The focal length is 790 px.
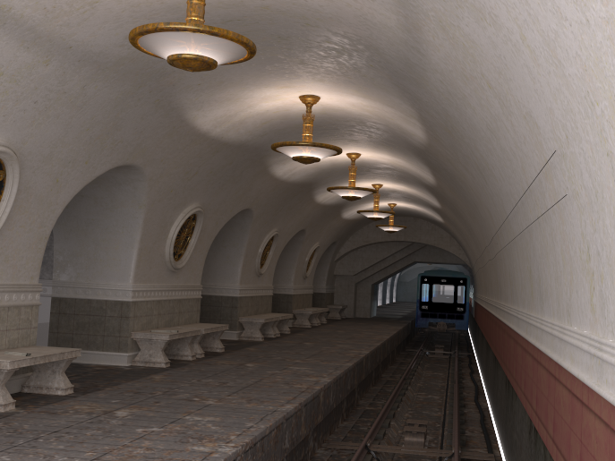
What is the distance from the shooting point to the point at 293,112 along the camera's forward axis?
1213 centimetres

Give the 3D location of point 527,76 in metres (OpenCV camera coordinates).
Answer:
(1.18, -0.83, 4.20)

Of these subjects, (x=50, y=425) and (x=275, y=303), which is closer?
(x=50, y=425)

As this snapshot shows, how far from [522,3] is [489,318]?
1365 centimetres

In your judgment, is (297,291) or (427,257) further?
(427,257)

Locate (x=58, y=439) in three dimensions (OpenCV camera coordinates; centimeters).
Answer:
(-207, 174, 673)

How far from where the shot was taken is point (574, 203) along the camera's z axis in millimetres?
4138

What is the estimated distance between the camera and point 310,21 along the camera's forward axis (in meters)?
7.75

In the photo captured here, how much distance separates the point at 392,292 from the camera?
200 ft

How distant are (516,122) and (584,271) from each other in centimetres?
144

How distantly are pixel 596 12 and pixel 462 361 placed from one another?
24630 millimetres

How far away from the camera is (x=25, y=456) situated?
241 inches

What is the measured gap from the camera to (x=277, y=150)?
1133 centimetres

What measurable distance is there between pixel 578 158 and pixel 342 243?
2630cm

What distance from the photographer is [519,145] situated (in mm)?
5546

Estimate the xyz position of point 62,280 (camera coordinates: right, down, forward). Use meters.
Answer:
(-3.76, 0.77, 12.43)

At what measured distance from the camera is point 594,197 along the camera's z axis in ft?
11.7

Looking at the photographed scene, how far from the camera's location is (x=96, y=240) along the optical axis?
12.3 m

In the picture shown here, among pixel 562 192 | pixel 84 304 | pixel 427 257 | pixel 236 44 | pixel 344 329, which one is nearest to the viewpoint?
pixel 562 192

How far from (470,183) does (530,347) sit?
13.4 ft

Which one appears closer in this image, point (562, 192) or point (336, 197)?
point (562, 192)

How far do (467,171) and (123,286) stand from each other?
549cm

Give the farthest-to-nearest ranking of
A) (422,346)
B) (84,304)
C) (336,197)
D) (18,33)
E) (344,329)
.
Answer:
(422,346) > (344,329) > (336,197) > (84,304) > (18,33)
